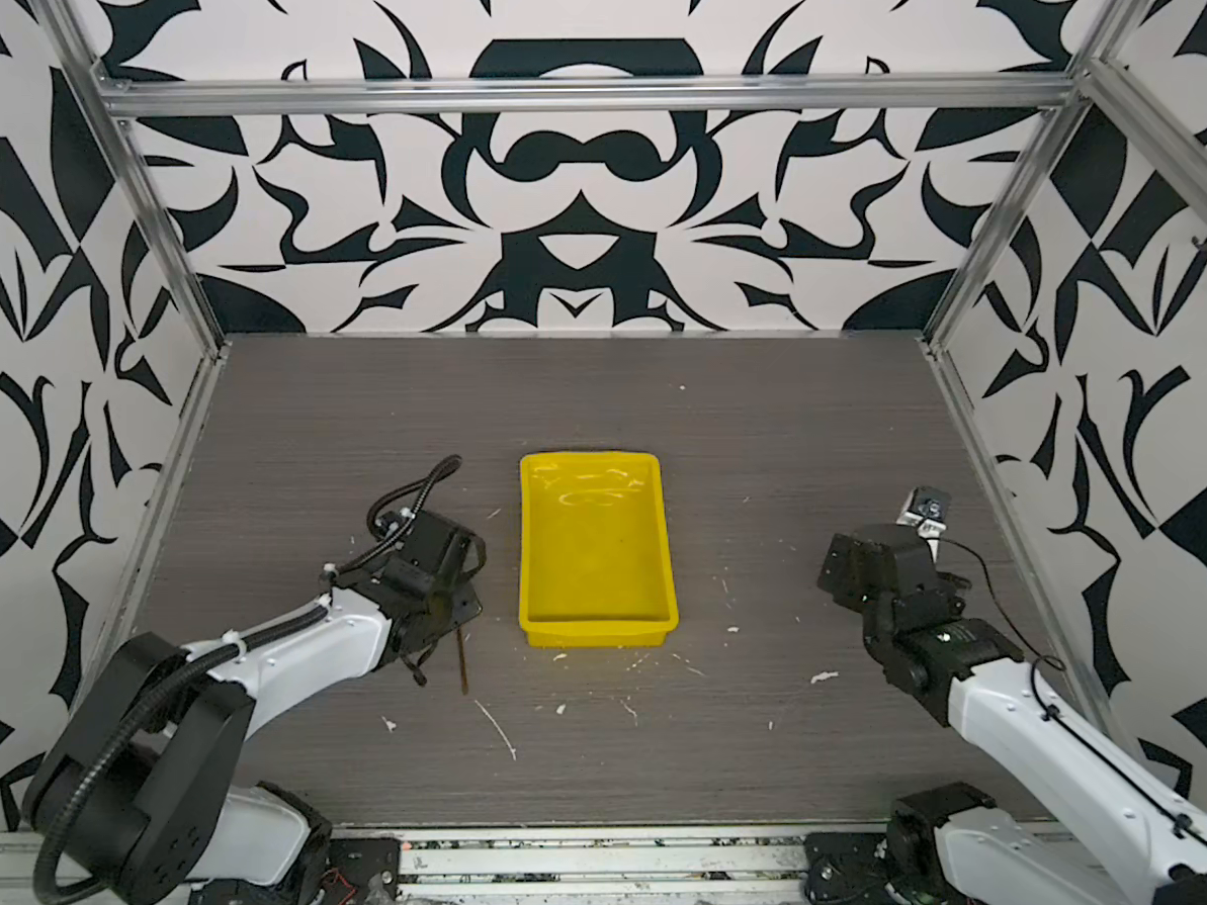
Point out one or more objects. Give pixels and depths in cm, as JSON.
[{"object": "yellow plastic bin", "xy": [596, 564], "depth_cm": 97.1}]
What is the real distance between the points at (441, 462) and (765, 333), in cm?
72.3
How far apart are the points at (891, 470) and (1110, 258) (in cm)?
37.7
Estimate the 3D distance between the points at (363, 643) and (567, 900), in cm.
35.6
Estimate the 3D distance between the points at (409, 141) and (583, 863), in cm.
88.0
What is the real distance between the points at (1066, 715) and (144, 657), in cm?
61.4
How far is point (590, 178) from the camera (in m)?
1.07
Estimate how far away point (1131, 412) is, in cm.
87.6
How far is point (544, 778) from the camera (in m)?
0.82
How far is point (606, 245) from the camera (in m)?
1.15
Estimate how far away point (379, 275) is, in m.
1.20
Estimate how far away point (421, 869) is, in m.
0.76
